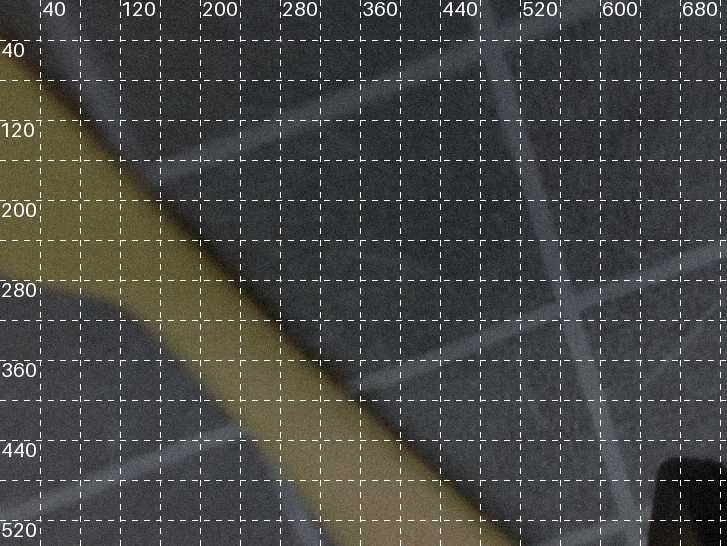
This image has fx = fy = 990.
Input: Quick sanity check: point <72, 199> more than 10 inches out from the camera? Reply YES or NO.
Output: NO
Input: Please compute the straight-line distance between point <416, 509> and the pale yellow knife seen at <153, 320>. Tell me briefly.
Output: 2 inches or so.
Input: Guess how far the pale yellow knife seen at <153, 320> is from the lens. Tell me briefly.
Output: Roughly 6 inches.
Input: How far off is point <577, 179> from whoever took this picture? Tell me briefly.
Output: Estimated at 6 inches.
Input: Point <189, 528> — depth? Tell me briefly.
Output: Somewhere near 7 inches.
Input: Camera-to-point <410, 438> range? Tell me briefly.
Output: Estimated at 7 inches.
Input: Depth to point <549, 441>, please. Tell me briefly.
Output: It's 7 inches away.
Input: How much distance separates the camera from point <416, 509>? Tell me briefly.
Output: I'd estimate 7 inches.
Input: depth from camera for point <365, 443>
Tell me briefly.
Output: Estimated at 6 inches.
